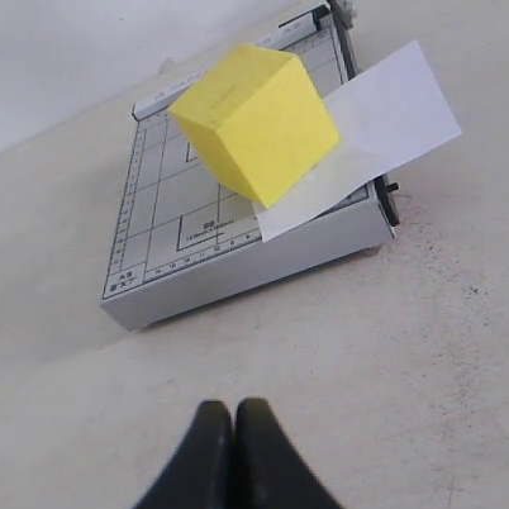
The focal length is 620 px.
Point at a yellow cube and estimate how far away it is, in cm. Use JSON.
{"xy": [256, 120], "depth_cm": 33.1}
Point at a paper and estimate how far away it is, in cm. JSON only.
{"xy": [391, 113], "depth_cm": 35.1}
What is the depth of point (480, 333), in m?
0.288
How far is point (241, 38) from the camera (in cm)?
62.2
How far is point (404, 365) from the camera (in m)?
0.296
